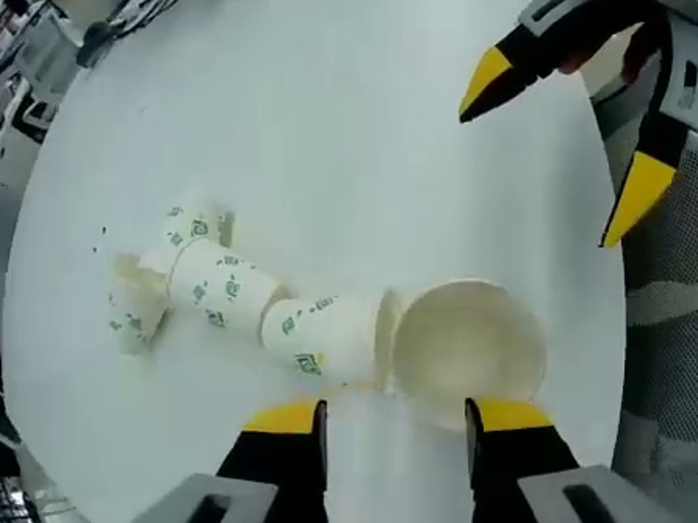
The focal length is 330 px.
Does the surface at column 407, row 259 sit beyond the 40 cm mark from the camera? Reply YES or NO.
NO

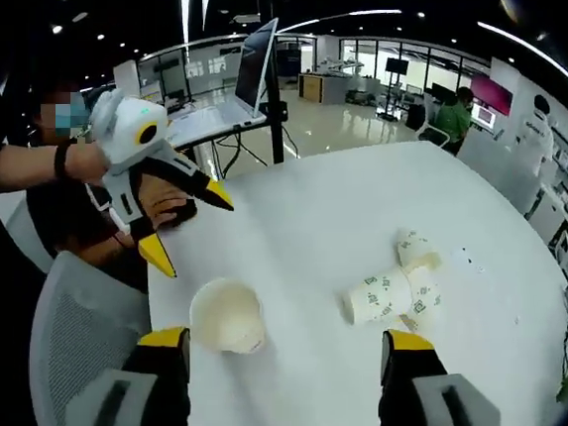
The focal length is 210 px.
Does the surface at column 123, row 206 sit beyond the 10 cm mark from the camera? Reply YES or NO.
YES

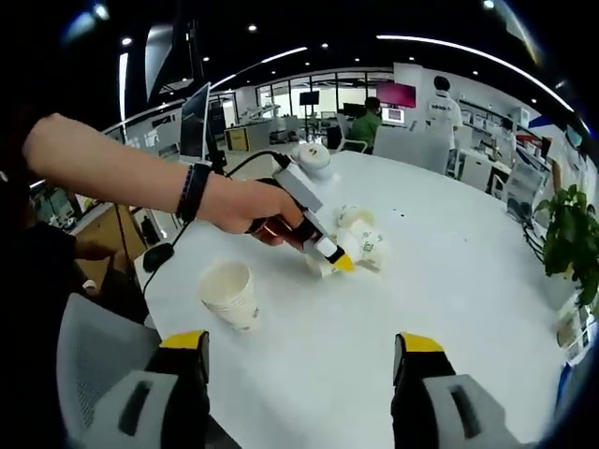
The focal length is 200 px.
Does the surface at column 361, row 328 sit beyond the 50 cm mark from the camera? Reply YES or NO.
NO

